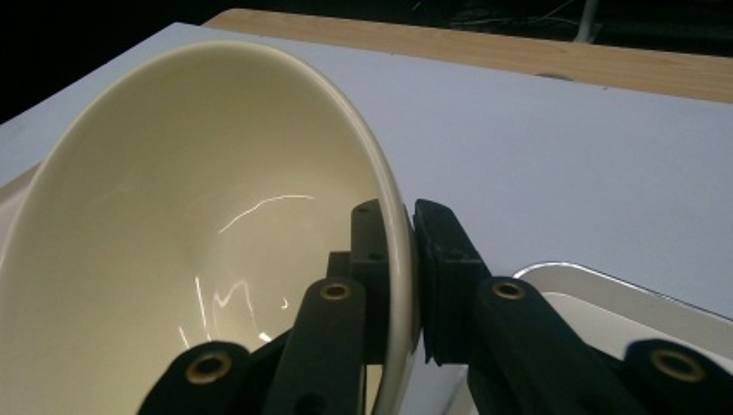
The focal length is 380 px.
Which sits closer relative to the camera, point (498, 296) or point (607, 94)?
point (498, 296)

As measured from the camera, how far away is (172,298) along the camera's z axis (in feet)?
0.536

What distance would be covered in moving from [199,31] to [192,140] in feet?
1.547

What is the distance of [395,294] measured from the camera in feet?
0.245

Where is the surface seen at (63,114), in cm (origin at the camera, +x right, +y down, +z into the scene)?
(-36.5, -11.1, 44.9)

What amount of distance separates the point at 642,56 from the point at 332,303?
412mm

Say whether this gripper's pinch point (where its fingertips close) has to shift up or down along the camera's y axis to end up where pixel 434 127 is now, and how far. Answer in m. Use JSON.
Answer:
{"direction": "up", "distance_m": 0.071}

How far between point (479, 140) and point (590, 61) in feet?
0.557

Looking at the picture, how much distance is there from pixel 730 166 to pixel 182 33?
2.048 ft

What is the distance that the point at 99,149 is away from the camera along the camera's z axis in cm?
14.5

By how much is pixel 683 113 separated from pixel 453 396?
0.841 ft

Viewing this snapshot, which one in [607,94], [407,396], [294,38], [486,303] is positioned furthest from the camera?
[294,38]

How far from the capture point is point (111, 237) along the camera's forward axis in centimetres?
15.9

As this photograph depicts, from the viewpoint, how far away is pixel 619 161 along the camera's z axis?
0.246 m

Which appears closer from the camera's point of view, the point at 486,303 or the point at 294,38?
the point at 486,303

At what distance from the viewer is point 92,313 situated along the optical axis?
14.8 cm

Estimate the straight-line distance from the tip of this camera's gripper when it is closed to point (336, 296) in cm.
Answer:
4.6

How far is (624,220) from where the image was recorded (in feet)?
0.713

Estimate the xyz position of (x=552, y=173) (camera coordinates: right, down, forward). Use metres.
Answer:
(0.125, -0.022, 0.250)

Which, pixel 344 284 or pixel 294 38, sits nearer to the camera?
pixel 344 284

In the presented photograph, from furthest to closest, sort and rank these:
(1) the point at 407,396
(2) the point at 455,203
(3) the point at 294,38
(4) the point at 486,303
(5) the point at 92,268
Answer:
(3) the point at 294,38 > (2) the point at 455,203 > (1) the point at 407,396 > (5) the point at 92,268 > (4) the point at 486,303

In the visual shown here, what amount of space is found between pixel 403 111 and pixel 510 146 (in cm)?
9.6

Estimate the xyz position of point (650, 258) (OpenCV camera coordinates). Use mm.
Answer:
(153, 27, 200)

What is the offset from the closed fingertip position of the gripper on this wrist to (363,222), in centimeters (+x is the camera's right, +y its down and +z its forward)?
(-0.9, -0.3, -2.2)

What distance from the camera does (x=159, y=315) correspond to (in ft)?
0.528

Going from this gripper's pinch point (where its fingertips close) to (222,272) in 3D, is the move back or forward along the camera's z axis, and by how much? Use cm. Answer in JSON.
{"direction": "forward", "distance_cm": 5.2}

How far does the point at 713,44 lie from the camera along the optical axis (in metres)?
1.328
